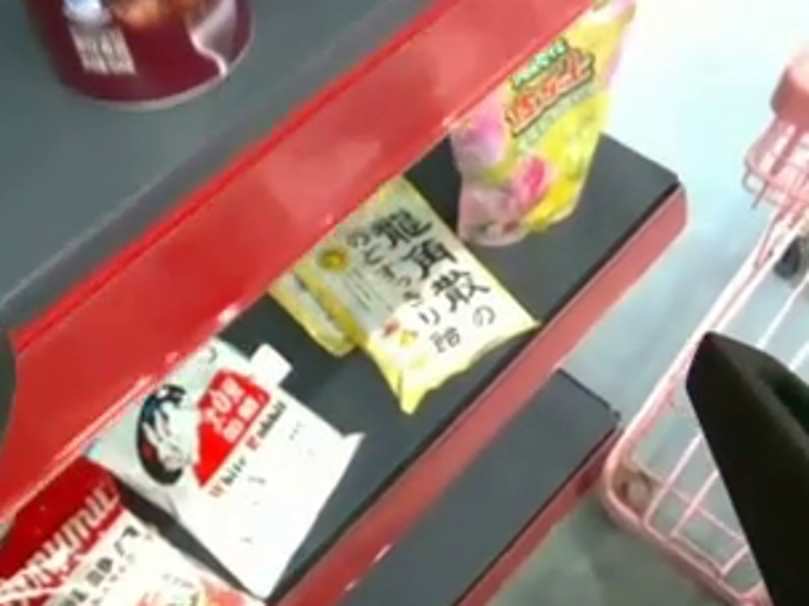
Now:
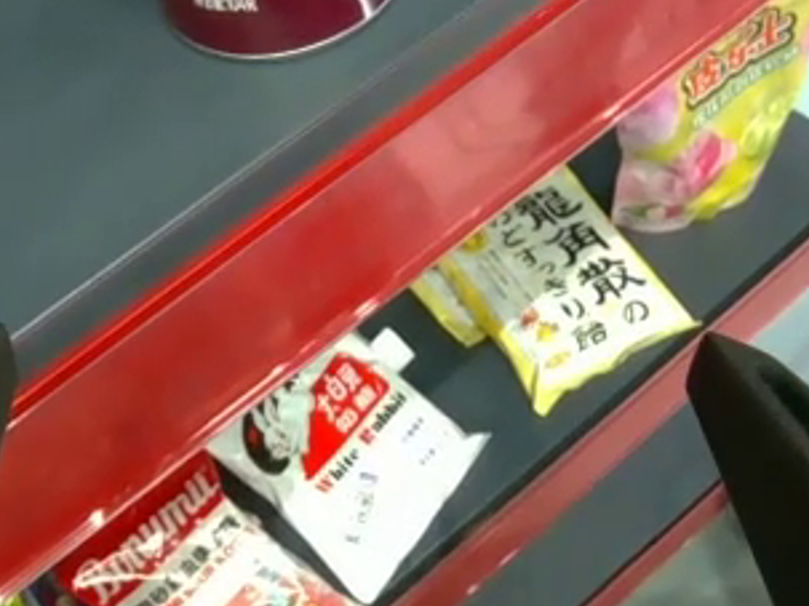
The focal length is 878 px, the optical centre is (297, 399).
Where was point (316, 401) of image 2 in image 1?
[203, 414]
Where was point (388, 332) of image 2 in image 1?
[266, 347]
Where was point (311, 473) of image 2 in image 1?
[203, 481]
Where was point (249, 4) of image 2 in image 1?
[127, 64]
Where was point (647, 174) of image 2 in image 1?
[484, 195]
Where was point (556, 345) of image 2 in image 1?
[417, 350]
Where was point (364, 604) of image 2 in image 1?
[261, 598]
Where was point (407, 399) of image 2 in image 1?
[287, 407]
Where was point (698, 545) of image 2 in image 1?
[566, 527]
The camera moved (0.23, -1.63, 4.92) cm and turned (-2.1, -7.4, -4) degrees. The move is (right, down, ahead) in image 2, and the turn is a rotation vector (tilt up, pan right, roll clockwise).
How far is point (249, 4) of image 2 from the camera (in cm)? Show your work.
Same point in image 1: (127, 64)
Lens distortion: small
Corrected for the turn = (127, 64) rotated by (2.1, 7.4, 4) degrees = (265, 25)
Parallax in y = 25 - 4 = 21 px
Pixels from centre = 25 - 399 = -374 px
Depth = (focal length * move down - pixels from centre * move ahead) / parallax = (878 * (-1.63) - (-374) * 4.92) / 21 = (-1431.14 - (-1840.08)) / 21 = 408.94 / 21 = 19.5 cm
